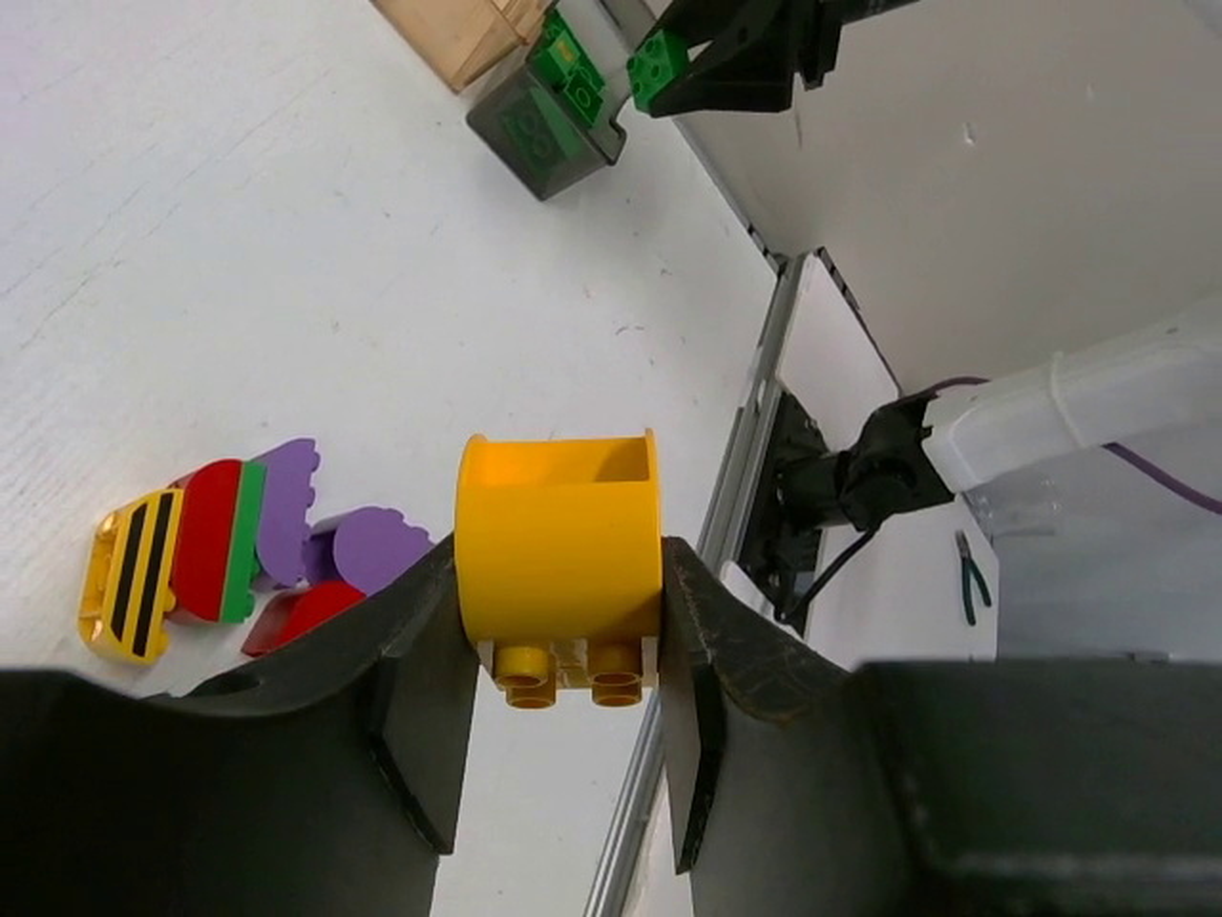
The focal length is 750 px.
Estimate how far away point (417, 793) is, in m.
0.09
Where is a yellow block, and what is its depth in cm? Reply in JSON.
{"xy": [558, 520], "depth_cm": 11.9}
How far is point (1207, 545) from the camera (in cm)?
103.0
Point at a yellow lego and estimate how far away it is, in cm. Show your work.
Location: (125, 602)
Edges: (118, 660), (145, 496)
Size in the image = sqrt((145 - 118)^2 + (660 - 496)^2) = 166 px
Actual size: about 5.7 cm
Distance from the camera = focal length * actual size / size in the image = 750 * 5.7 / 166 = 25.8 cm
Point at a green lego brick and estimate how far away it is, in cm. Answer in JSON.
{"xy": [659, 62], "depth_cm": 41.8}
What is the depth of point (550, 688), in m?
0.13
